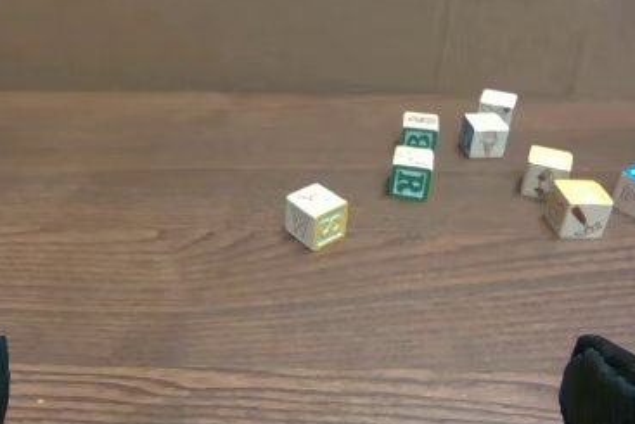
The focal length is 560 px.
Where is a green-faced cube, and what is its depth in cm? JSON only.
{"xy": [412, 160], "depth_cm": 42.7}
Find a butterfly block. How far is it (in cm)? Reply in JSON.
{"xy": [578, 199], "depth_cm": 38.0}
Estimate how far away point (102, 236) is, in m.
0.399
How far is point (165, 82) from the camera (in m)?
0.638
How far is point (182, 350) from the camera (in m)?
0.308
